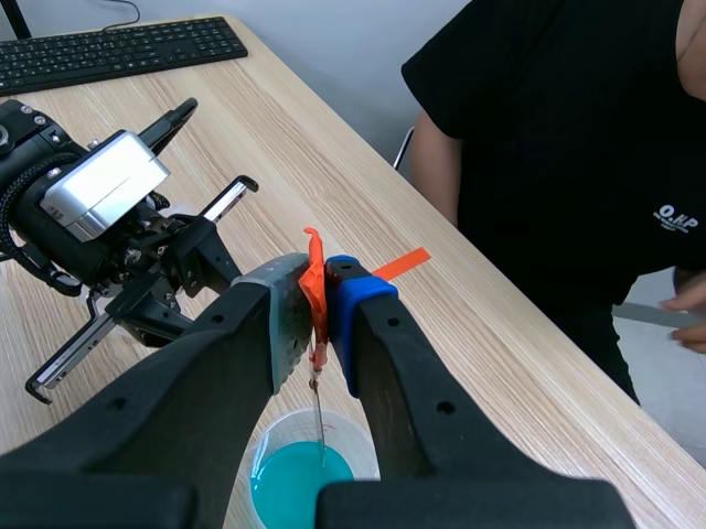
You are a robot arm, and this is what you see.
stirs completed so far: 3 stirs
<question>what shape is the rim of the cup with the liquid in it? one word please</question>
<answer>round</answer>
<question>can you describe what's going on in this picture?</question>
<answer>a gripper is holding a thin tool with an orange end, and its tip is down in a clear cup of teal liquid on a light wood table. another robot arm sits to the left near a black keyboard. a person in a black t-shirt is on the right side of the table.</answer>
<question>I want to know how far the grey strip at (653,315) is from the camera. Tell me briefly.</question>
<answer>The grey strip at (653,315) appears at a camera distance of 135.7 centimeters.</answer>
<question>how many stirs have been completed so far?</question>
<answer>3 stirs</answer>
